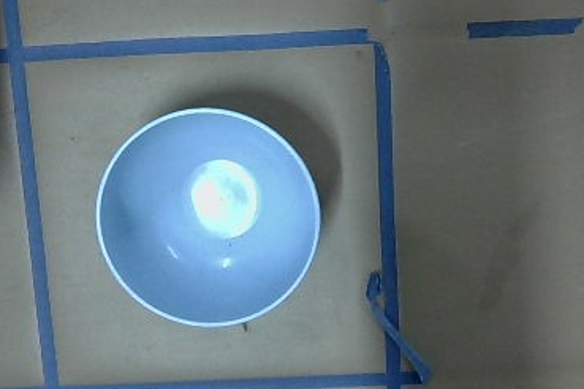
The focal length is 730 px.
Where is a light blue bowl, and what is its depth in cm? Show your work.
Location: (206, 203)
Edge pixels: (129, 139), (287, 296)
Size in pixels = √((287 - 129)² + (296 - 139)²) = 223 px
Actual size ≈ 13.6 cm
Distance from the camera = focal length · actual size / size in pixels = 730 · 13.6 / 223 = 44.5 cm
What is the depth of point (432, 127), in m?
0.483
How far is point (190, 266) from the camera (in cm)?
48.6
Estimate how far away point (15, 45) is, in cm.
47.9
